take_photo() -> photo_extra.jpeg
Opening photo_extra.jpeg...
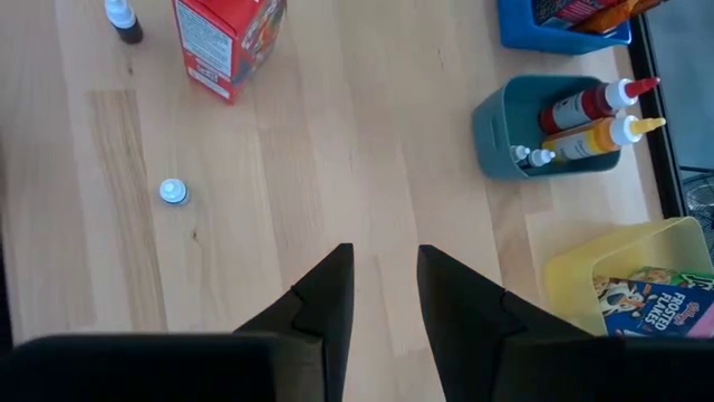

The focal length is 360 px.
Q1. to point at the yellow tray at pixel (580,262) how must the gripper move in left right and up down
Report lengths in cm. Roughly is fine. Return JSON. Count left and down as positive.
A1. {"left_cm": -22, "down_cm": 14}

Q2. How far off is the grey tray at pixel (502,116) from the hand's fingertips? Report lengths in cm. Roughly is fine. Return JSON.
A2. {"value_cm": 29}

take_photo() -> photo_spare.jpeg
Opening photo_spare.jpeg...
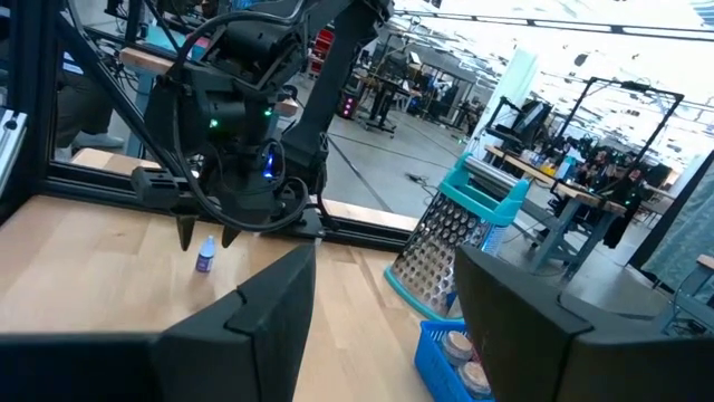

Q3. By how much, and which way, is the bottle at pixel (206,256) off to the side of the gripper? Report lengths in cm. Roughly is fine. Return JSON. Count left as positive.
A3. {"left_cm": 20}

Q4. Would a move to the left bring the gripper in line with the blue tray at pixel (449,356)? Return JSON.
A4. {"value": false}

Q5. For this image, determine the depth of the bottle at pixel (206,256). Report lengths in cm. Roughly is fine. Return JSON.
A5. {"value_cm": 46}

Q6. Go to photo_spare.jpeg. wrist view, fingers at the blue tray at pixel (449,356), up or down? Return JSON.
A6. {"value": "down"}

